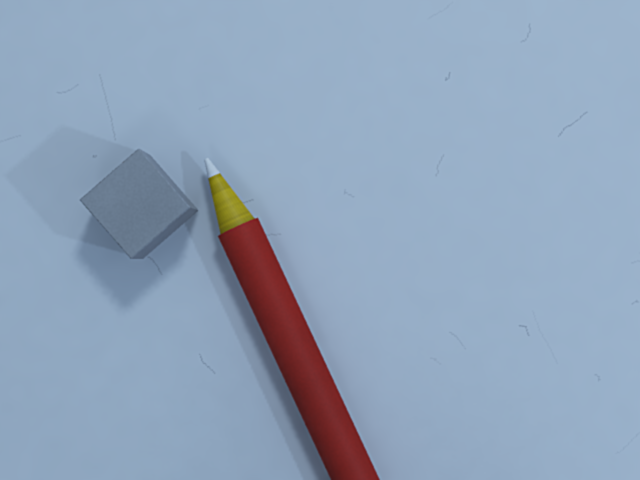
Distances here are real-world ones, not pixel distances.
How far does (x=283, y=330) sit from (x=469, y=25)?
11.3cm

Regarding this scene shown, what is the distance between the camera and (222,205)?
338 mm

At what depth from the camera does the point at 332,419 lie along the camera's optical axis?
334mm

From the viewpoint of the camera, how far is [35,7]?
13.76 inches

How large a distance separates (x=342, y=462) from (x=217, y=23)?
0.143m

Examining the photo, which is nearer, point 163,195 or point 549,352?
point 163,195

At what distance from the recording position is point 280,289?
33.6 centimetres

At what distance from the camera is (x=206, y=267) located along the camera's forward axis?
0.348 metres

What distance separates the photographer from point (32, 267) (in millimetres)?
348

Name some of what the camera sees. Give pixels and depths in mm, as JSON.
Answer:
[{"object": "block", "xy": [139, 205], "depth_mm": 325}]

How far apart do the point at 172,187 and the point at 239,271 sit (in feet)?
0.110

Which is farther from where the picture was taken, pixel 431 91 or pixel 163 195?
pixel 431 91

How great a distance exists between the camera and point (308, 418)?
33.6cm

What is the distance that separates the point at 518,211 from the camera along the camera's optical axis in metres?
0.349

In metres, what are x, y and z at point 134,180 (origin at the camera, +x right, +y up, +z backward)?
(-0.055, 0.018, -0.325)

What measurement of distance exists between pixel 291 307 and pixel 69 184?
82 millimetres

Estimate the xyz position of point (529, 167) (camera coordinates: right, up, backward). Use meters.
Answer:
(0.067, 0.023, -0.349)
